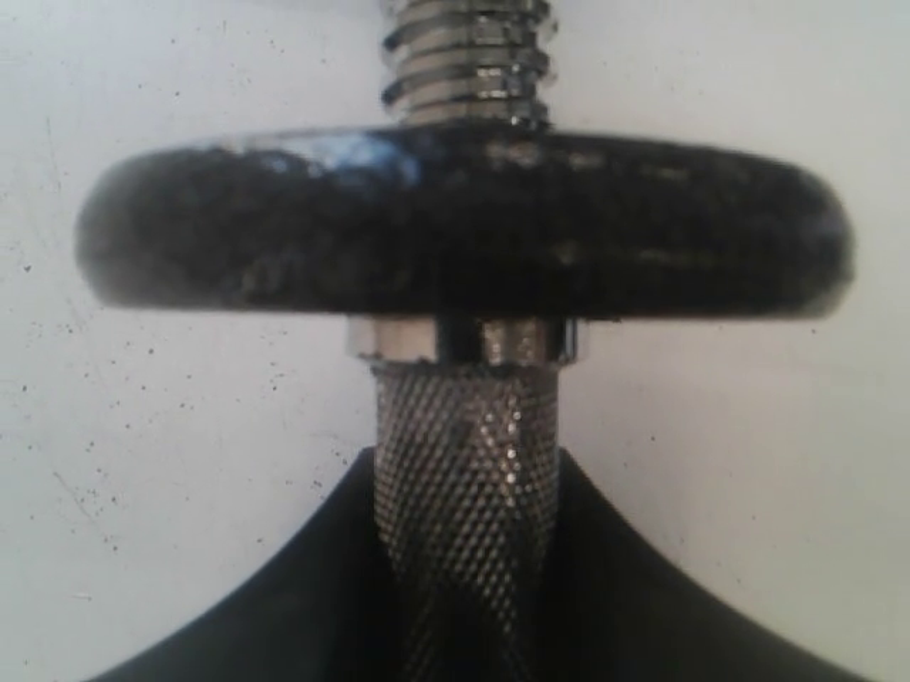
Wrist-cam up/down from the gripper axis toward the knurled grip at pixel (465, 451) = Up
